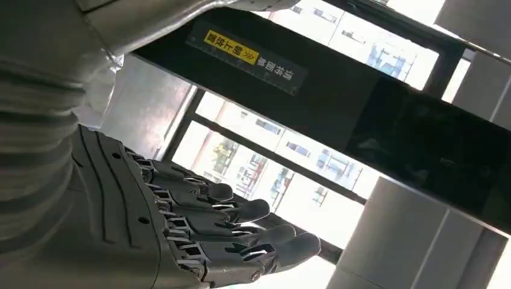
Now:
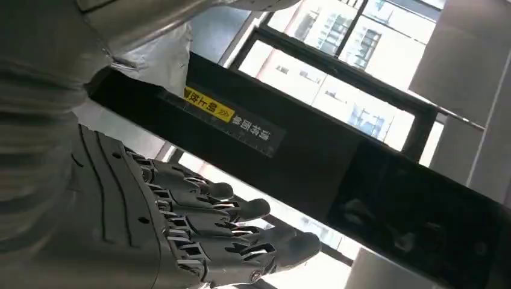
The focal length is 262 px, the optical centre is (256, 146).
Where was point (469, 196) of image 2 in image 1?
[482, 125]
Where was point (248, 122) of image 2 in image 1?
[272, 63]
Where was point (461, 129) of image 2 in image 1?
[490, 65]
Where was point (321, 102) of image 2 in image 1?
[338, 44]
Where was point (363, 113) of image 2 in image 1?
[382, 54]
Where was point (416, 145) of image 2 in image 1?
[439, 83]
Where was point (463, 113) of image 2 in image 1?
[494, 49]
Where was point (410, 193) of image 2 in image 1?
[424, 124]
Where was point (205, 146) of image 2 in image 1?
[233, 88]
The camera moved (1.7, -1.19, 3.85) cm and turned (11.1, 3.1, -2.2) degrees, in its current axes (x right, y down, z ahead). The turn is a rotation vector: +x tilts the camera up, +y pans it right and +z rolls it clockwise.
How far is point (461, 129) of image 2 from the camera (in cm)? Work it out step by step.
In image 1: (490, 65)
Lens distortion: small
With the camera's turn undone = (490, 65) rotated by (-11.1, -3.1, 2.2) degrees = (460, 128)
Shift in x = 460 - 461 = -1 px, too small to triangulate
Estimated depth ≈ 207.2 cm
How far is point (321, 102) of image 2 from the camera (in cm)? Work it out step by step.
In image 1: (338, 44)
Lens distortion: small
With the camera's turn undone = (338, 44) rotated by (-11.1, -3.1, 2.2) degrees = (321, 103)
Shift in y = 103 - 102 = 1 px, too small to triangulate
Estimated depth ≈ 263.2 cm
